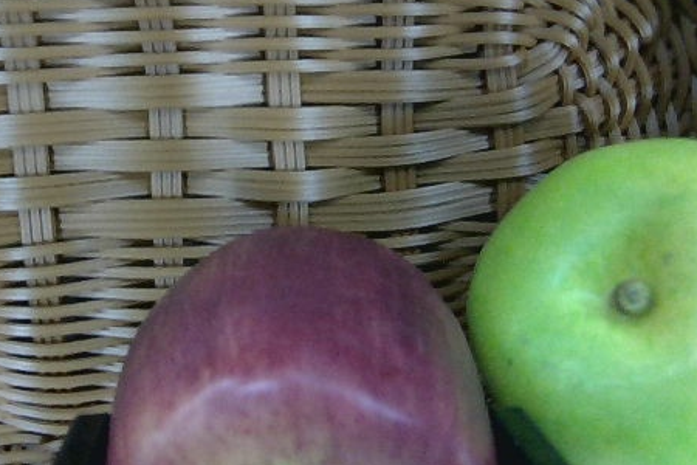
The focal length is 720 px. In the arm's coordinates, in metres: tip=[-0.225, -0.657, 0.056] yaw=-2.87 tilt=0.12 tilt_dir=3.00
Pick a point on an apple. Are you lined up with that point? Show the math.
Apple: at (299, 405)
Where the gripper would land: (267, 353)
Error right in the image ≈ -0.005 m, ignoring height (the point only appears right of the landing spot because of the viewpoint)
Error up in the image ≈ 0.026 m, ignoring height (the point only appears below the landing spot because of the viewpoint)
Image right, in the arm's axes = (cos(yaw), sin(yaw)) = (cos(-2.87), sin(-2.87)) = (-0.963, -0.268)
Image up, in the arm's axes = (-sin(yaw), cos(yaw)) = (0.268, -0.963)
Move = error right × image right + error up × image up = -0.005 × (-0.963, -0.268) + 0.026 × (0.268, -0.963) = (0.012, -0.024) m
Target = tip + move = (-0.225, -0.657) + (0.012, -0.024) = (-0.213, -0.681) m
Distance to move = √(0.012² + (-0.024)²) = 0.027 m
Lined up (within 0.02 m)? 0.027 ≥ 0.02, so no
